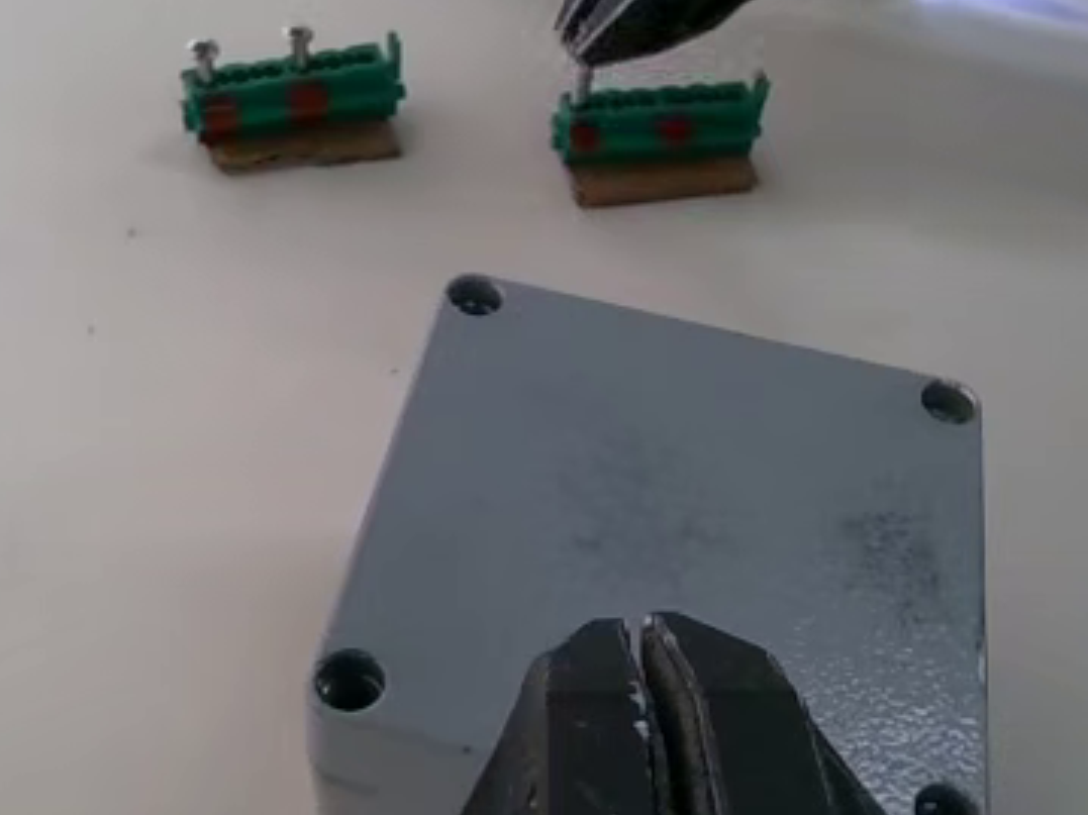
Query: Do you know how wide the green ridged terminal block at pixel x=659, y=122 is?
Result: 0.015 m
Query: What size is the green ridged terminal block at pixel x=659, y=122 along its longest edge?
Result: 0.044 m
Query: If I'm looking through this camera, how far away is the green ridged terminal block at pixel x=659, y=122?
Result: 0.242 m
